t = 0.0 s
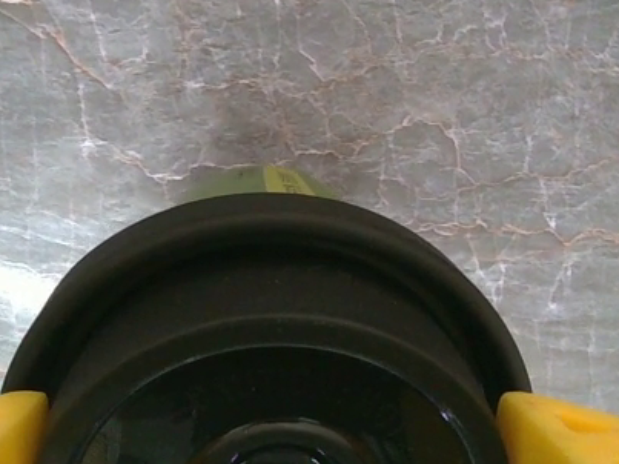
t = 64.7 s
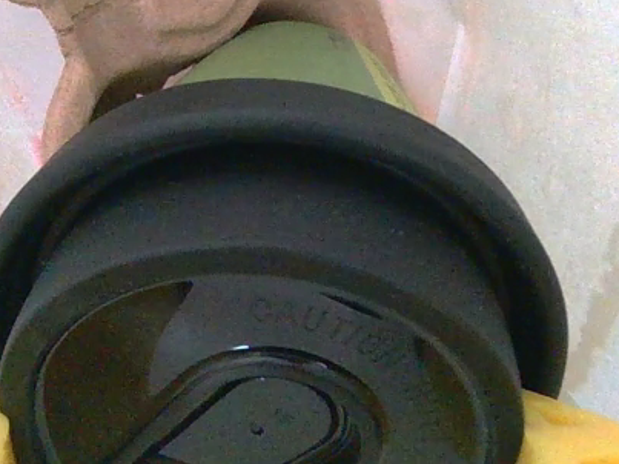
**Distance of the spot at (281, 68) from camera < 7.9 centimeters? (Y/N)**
N

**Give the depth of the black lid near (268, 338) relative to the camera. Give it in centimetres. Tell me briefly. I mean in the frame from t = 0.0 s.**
The black lid near (268, 338) has a depth from the camera of 7.6 centimeters.

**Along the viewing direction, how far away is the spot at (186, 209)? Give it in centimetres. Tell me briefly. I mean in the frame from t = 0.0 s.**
Relative to the camera, the spot at (186, 209) sits at a depth of 9.1 centimeters.

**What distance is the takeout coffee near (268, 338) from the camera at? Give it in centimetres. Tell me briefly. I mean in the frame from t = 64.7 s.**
The takeout coffee near (268, 338) is at a depth of 7.2 centimeters.

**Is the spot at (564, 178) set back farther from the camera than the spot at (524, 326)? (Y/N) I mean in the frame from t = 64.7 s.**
Y

